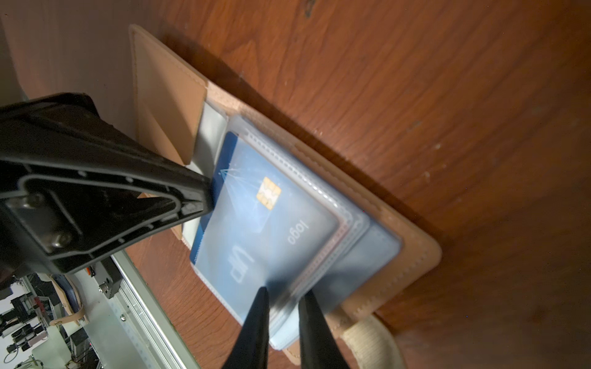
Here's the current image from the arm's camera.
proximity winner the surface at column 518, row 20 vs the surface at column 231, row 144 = surface at column 518, row 20
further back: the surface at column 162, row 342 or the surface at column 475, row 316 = surface at column 162, row 342
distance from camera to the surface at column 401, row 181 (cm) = 6.8
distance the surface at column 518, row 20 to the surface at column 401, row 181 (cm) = 4.2
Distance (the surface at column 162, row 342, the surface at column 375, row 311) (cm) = 27.7
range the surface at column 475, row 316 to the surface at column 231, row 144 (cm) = 10.5
